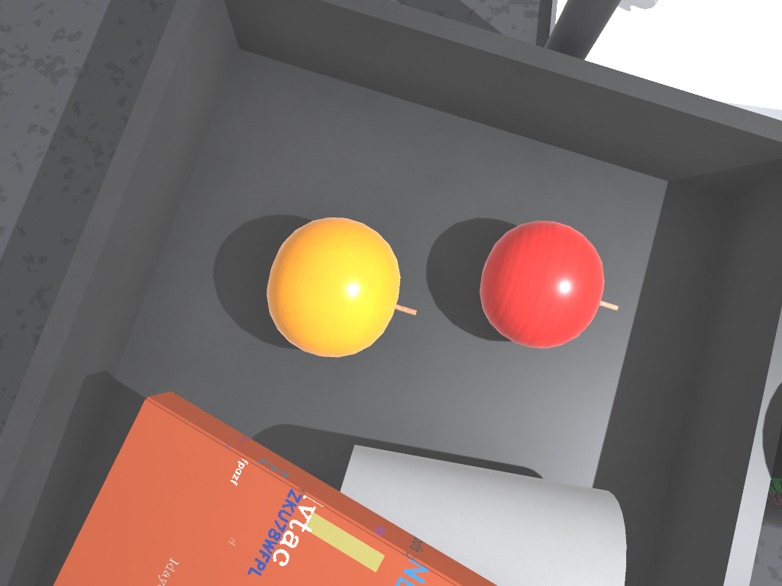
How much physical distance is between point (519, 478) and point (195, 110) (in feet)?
0.761

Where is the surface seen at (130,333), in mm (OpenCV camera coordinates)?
(-131, 21, 369)

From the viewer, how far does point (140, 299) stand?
36.7cm

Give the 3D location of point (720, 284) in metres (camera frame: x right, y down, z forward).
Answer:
(0.170, -0.005, 0.379)

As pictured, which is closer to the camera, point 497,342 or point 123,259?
point 123,259

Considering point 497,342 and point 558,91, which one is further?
point 497,342

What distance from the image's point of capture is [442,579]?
0.832ft

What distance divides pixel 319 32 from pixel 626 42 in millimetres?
169

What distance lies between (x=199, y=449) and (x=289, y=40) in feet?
0.700

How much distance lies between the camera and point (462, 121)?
39.8cm

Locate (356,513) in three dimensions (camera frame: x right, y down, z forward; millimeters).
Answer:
(-13, 81, 268)

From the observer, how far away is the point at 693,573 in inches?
12.44

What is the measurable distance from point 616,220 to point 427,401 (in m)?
0.140

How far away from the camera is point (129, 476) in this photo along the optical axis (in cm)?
27.7

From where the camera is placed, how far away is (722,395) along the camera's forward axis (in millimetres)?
340

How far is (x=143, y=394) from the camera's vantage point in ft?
1.195

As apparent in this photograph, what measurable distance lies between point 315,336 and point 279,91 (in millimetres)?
151

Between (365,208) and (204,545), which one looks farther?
(365,208)

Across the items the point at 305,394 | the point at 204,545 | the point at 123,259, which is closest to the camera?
the point at 204,545

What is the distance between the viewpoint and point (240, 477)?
26.9 centimetres

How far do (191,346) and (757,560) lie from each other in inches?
11.92

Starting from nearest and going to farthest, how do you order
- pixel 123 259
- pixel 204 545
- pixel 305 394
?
pixel 204 545 < pixel 123 259 < pixel 305 394

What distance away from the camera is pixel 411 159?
393mm
